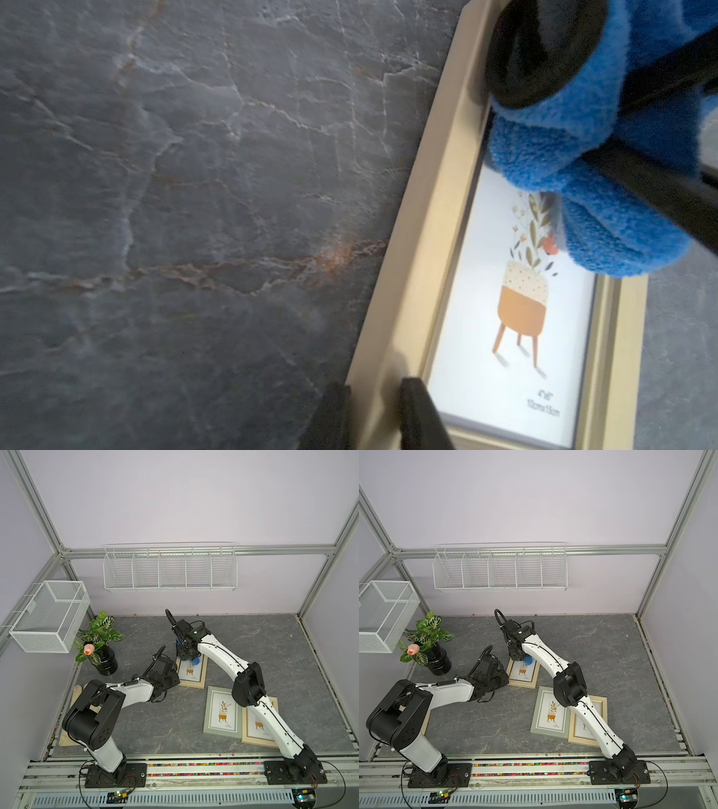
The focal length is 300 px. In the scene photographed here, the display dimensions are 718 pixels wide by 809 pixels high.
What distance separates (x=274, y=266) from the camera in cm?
10.2

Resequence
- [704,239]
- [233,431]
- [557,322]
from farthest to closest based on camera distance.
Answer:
1. [557,322]
2. [233,431]
3. [704,239]

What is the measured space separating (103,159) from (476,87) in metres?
0.13

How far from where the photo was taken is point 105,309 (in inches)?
3.28

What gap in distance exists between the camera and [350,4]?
12.3 centimetres

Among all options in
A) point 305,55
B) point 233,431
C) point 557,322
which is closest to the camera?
point 233,431

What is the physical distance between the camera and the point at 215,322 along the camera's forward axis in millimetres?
93

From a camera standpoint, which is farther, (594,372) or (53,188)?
(594,372)

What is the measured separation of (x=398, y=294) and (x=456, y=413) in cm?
5.6

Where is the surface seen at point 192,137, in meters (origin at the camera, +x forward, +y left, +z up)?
(0.096, 0.052, 0.026)

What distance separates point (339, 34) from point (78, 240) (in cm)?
10.8

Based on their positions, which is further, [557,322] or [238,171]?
[557,322]

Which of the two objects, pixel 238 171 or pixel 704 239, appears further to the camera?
pixel 238 171

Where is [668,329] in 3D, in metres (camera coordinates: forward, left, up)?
(0.202, -0.214, -0.068)

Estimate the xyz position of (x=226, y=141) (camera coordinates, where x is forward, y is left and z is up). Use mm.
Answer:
(100, 43, 26)

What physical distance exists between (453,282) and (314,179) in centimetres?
6.5

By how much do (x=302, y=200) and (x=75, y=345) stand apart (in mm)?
72

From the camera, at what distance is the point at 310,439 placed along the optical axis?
73 mm

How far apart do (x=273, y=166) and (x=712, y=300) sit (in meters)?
0.35

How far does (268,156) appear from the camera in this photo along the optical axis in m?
0.10

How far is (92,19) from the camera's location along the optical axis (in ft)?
0.29

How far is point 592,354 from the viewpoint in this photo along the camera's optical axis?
0.15 metres

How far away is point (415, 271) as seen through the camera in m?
0.10
